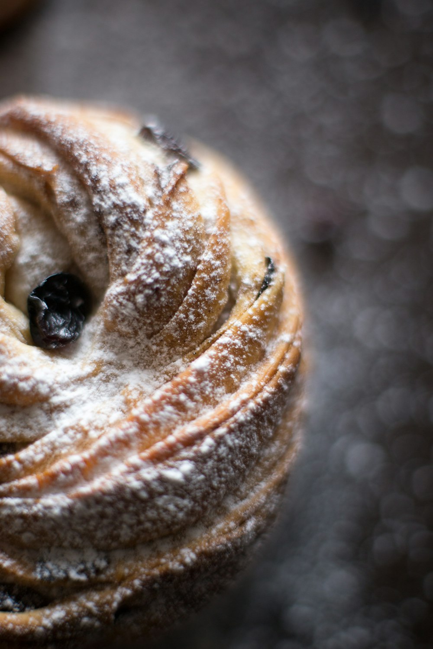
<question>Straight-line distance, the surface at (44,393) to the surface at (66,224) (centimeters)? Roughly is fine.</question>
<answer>3 centimetres</answer>
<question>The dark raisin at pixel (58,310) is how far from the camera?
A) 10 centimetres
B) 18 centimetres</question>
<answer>A</answer>
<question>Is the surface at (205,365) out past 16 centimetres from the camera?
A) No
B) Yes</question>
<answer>A</answer>
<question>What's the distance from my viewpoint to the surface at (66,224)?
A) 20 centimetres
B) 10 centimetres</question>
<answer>B</answer>
